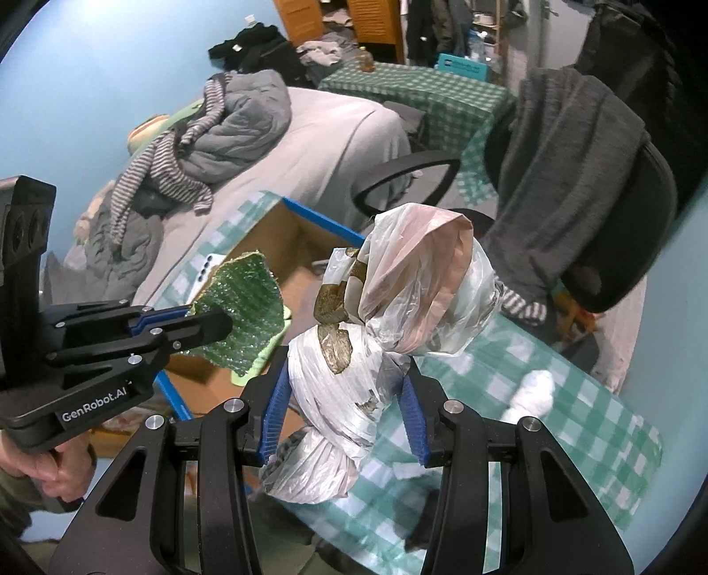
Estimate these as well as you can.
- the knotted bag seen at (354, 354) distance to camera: 4 inches.
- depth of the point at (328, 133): 39 inches.
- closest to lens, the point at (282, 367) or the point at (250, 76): The point at (282, 367).
